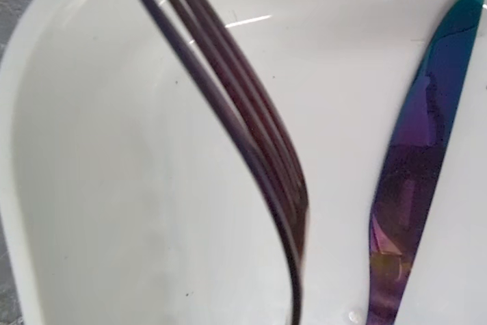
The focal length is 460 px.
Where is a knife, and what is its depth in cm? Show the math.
Position in the image: (414, 182)
Edge pixels: (368, 229), (419, 243)
Apparent size = sqrt((419 - 368)^2 + (243 - 229)^2) = 53 px
Real size ≈ 1.8 cm
Distance = focal length * real size / apparent size = 460 * 1.8 / 53 = 15.6 cm
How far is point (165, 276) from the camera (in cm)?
17.7
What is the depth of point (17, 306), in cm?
19.1
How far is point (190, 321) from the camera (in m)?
0.181
